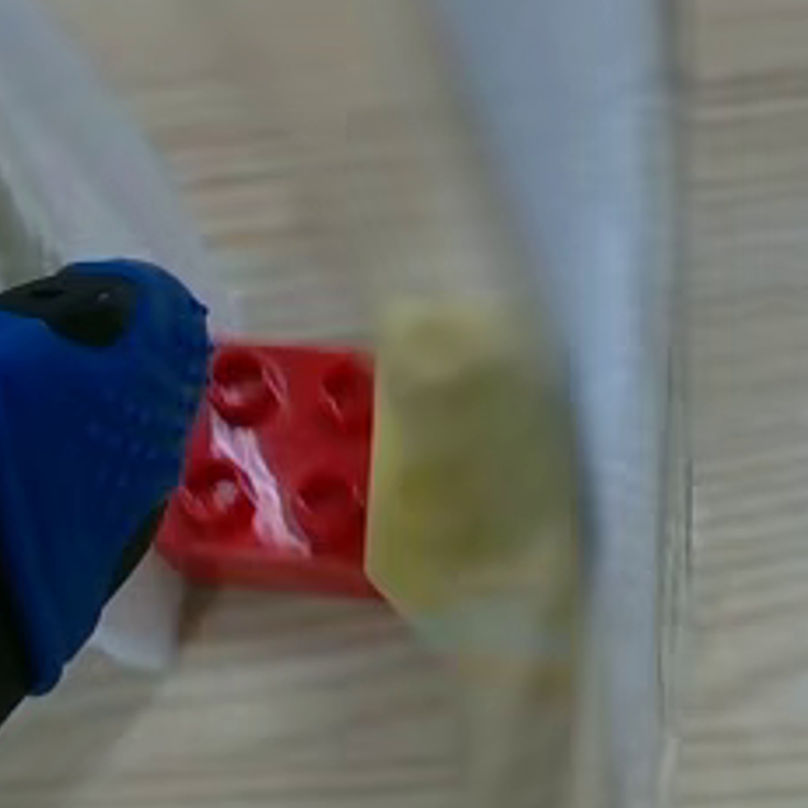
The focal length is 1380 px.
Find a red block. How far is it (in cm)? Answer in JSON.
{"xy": [271, 505], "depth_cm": 19.0}
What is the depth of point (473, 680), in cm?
19.6
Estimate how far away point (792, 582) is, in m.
0.197
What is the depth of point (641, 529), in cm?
20.3
